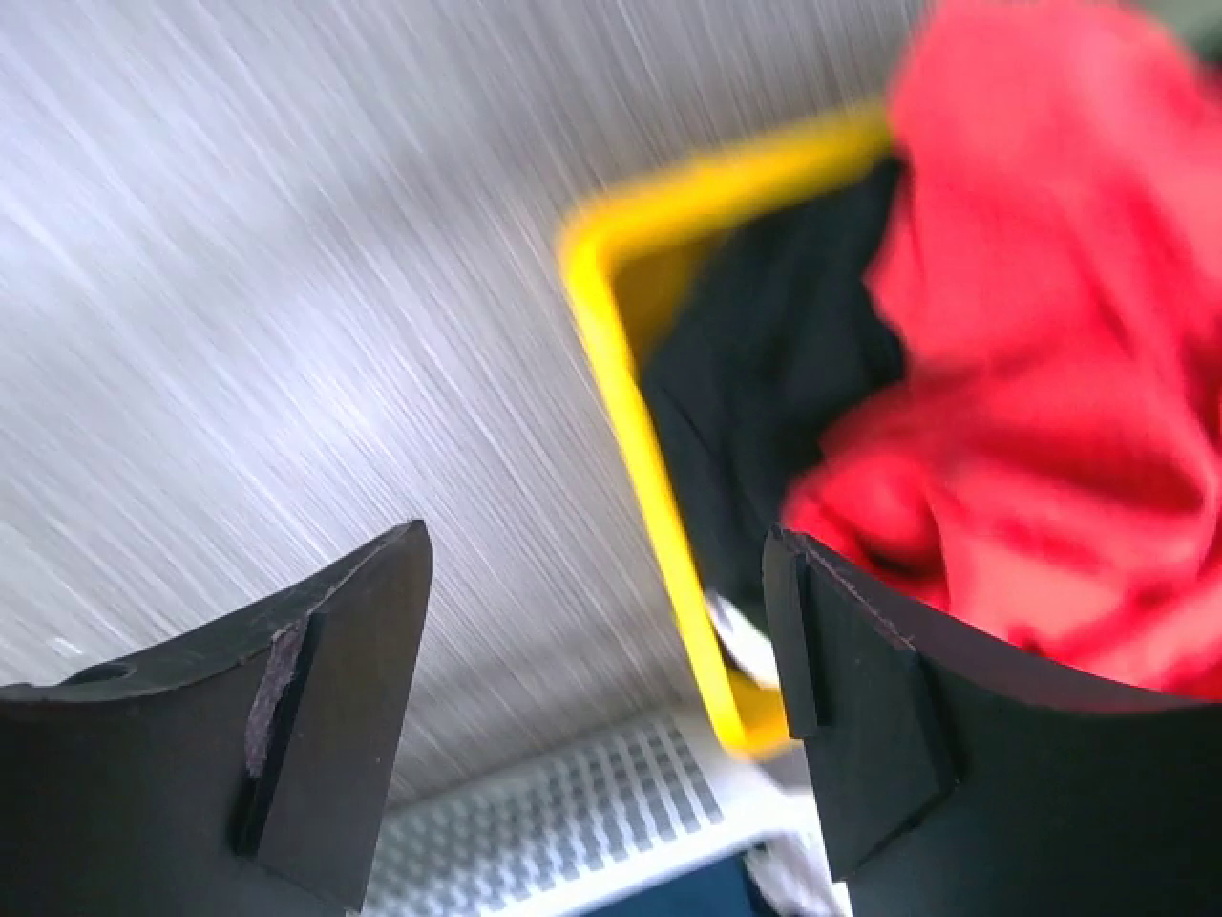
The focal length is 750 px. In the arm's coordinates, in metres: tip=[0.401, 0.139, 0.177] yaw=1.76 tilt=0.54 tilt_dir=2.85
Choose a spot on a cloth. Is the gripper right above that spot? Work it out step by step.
Cloth: pixel (778, 344)
Where the gripper would land: (495, 349)
Error right in the picture ~ 0.083 m
Error up in the picture ~ 0.015 m
Picture right, in the arm's axes = (cos(yaw), sin(yaw)) = (cos(1.76), sin(1.76)) = (-0.188, 0.982)
Picture up, in the arm's axes = (-sin(yaw), cos(yaw)) = (-0.982, -0.188)
Move = error right * picture right + error up * picture up = 0.083 * (-0.188, 0.982) + 0.015 * (-0.982, -0.188) = (-0.030, 0.079) m
Goal = tip + move = (0.401, 0.139) + (-0.030, 0.079) = (0.371, 0.218) m
Length of the move = sqrt((-0.030)**2 + 0.079**2) = 0.085 m
Lined up (within 0.02 m)? 0.085 >= 0.02, so no
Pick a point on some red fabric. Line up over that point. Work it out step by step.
Red fabric: pixel (1028, 488)
Where the gripper would land: (495, 349)
Error right in the picture ~ 0.123 m
Error up in the picture ~ -0.009 m
Picture right, in the arm's axes = (cos(yaw), sin(yaw)) = (cos(1.76), sin(1.76)) = (-0.188, 0.982)
Picture up, in the arm's axes = (-sin(yaw), cos(yaw)) = (-0.982, -0.188)
Move = error right * picture right + error up * picture up = 0.123 * (-0.188, 0.982) + (-0.009) * (-0.982, -0.188) = (-0.014, 0.122) m
Goal = tip + move = (0.401, 0.139) + (-0.014, 0.122) = (0.387, 0.261) m
Length of the move = sqrt((-0.014)**2 + 0.122**2) = 0.123 m
Lined up before moving (within 0.02 m)? 0.123 >= 0.02, so no
